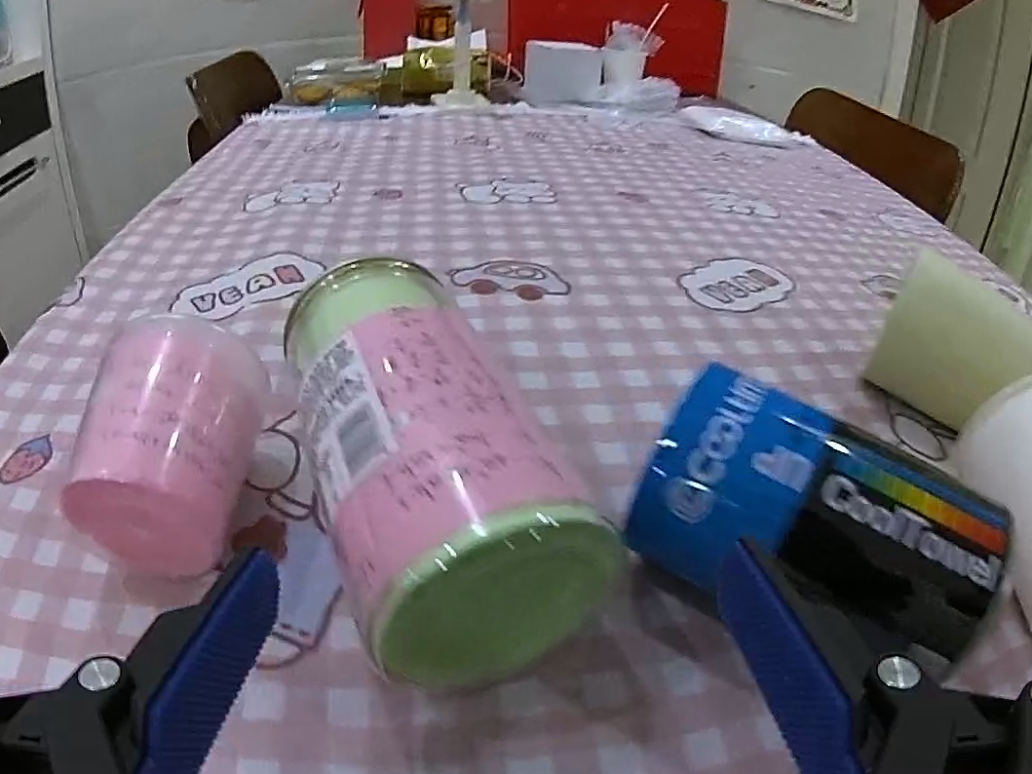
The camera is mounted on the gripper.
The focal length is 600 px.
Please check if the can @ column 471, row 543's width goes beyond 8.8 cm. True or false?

false

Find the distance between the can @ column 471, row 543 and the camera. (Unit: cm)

11.7 cm

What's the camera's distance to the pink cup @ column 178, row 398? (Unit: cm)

16.9 cm

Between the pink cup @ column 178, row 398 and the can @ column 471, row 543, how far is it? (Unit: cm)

11.0 cm

